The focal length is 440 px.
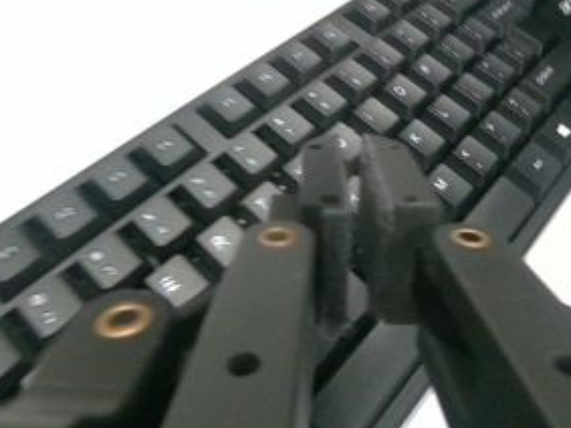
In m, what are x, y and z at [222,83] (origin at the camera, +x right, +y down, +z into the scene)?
(-0.024, -0.051, 0.173)

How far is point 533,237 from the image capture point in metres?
0.151

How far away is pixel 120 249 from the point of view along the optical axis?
0.134 m

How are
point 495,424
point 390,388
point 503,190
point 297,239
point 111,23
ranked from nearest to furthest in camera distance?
point 495,424
point 297,239
point 390,388
point 503,190
point 111,23

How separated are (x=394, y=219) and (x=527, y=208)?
97 mm

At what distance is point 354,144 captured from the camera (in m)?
0.158

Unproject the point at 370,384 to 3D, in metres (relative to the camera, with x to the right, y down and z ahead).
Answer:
(0.024, 0.048, 0.121)

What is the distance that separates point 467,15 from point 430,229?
16.5 centimetres

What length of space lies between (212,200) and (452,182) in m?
0.084

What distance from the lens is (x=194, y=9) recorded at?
0.225 metres

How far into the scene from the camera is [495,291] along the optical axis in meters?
0.062

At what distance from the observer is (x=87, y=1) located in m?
0.222

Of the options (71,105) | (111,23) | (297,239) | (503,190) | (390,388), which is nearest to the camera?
(297,239)

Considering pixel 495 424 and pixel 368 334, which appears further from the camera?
pixel 368 334

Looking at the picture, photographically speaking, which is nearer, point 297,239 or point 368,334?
point 297,239

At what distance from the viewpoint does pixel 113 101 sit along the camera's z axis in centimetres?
19.1

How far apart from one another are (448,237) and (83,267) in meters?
0.104

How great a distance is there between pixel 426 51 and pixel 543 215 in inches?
3.42

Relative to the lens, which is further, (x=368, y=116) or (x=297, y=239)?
(x=368, y=116)

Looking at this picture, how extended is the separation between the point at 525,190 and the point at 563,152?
0.027 meters

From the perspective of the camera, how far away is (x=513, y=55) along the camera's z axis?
0.187 metres

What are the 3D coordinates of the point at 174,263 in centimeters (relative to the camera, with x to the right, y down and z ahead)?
(-3.3, 1.5, 13.3)

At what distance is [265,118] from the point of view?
16.4cm
